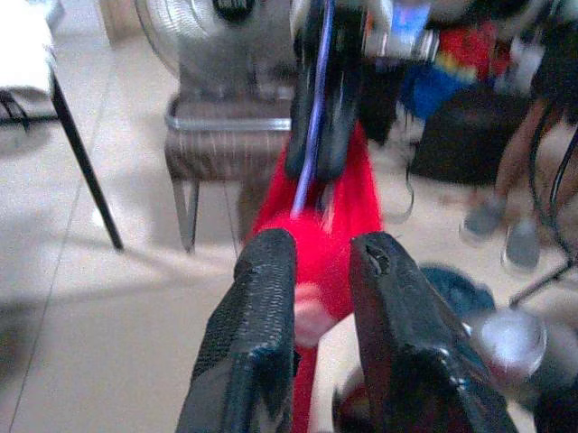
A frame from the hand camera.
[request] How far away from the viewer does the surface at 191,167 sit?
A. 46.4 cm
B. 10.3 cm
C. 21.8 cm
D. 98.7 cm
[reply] D
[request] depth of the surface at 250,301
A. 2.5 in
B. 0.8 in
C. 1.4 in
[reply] A
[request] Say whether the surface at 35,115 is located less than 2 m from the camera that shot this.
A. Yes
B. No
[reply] A
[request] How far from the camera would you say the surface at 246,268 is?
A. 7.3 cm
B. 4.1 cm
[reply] A
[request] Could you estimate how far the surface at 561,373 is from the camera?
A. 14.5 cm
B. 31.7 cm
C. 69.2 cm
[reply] B
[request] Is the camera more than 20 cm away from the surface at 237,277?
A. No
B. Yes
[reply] A
